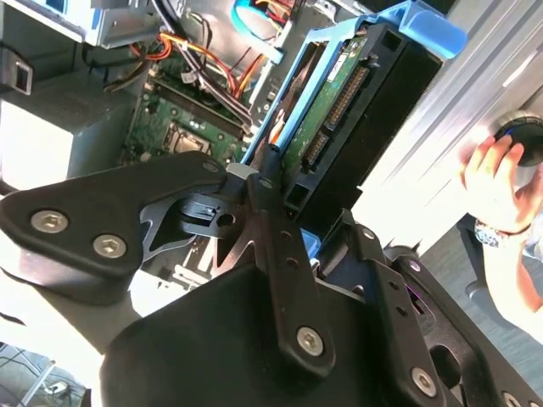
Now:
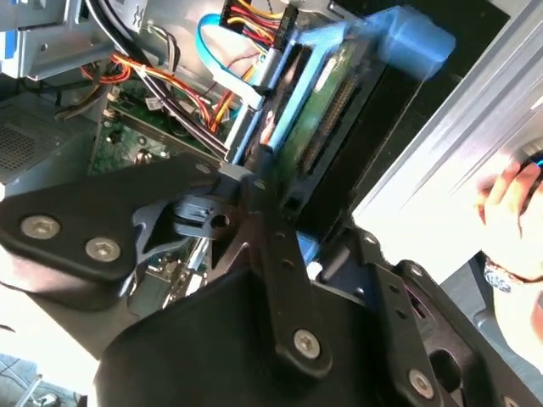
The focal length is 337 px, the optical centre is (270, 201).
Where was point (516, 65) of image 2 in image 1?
[488, 48]
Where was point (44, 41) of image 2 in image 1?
[115, 19]
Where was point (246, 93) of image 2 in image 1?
[271, 53]
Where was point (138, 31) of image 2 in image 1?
[180, 16]
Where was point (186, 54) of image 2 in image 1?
[214, 38]
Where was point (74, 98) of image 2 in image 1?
[118, 75]
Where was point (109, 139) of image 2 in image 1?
[146, 109]
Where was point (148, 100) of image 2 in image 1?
[183, 74]
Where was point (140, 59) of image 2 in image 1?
[183, 36]
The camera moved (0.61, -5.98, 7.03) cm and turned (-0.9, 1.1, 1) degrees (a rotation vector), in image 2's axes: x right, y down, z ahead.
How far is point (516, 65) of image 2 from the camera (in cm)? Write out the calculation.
Match in image 1: (488, 48)
Lens distortion: small
With the camera's turn undone = (488, 48) rotated by (0.9, -1.1, -1) degrees = (478, 40)
Parallax in x = 478 - 516 = -38 px
Pixels from centre = 478 - 270 = 208 px
Depth = (focal length * move right - pixels from centre * move ahead) / parallax = (337 * 0.61 - 208 * 7.03) / (-38) = (205.57 - 1462.24) / (-38) = -1256.67 / (-38) = 33.1 cm
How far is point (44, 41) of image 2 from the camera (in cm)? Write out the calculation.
Match in image 1: (115, 19)
Lens distortion: small
With the camera's turn undone = (115, 19) rotated by (0.9, -1.1, -1) degrees = (102, 13)
Parallax in x = 102 - 44 = 58 px
Pixels from centre = 102 - 270 = -168 px
Depth = (focal length * move right - pixels from centre * move ahead) / parallax = (337 * 0.61 - (-168) * 7.03) / 58 = (205.57 - (-1181.04)) / 58 = 1386.61 / 58 = 23.9 cm
